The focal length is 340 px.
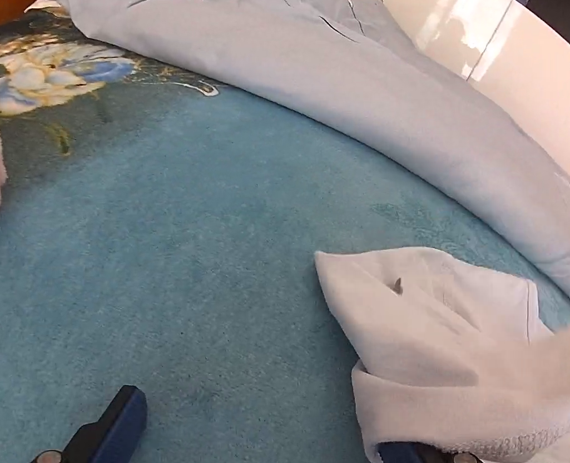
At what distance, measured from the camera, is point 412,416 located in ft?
0.289

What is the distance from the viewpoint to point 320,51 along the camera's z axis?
1.134ft

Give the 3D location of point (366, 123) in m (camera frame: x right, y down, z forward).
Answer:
(0.078, -0.105, 0.310)

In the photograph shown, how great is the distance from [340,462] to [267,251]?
0.110 metres

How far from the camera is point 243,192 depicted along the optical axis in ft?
0.687

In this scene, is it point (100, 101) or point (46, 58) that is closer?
point (100, 101)

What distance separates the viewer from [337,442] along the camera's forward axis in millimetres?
114

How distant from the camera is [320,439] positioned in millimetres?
113

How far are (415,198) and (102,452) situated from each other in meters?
0.291

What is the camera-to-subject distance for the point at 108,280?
5.29 inches

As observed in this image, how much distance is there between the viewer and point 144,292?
0.137 metres

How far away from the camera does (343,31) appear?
52.3cm

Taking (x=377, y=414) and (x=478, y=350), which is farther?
(x=478, y=350)

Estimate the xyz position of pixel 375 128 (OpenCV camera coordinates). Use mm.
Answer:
(86, -100, 310)

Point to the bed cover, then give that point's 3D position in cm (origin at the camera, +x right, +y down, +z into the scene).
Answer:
(164,267), at (-5.5, 1.6, 15.0)

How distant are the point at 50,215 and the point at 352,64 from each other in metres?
0.334

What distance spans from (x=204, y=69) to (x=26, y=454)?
1.152ft

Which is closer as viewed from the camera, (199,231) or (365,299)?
(365,299)
